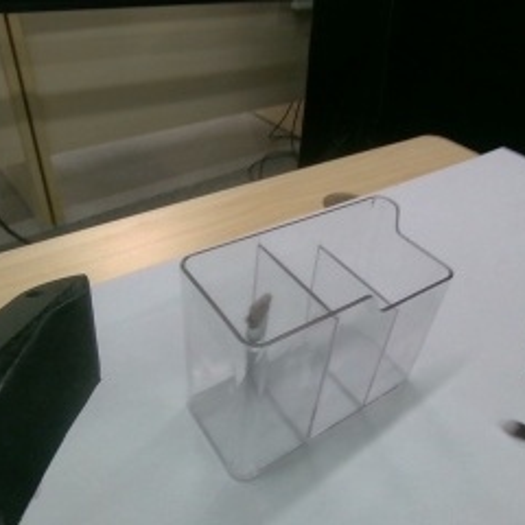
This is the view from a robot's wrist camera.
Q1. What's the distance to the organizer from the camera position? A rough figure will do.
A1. 21cm.

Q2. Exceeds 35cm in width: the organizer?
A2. No.

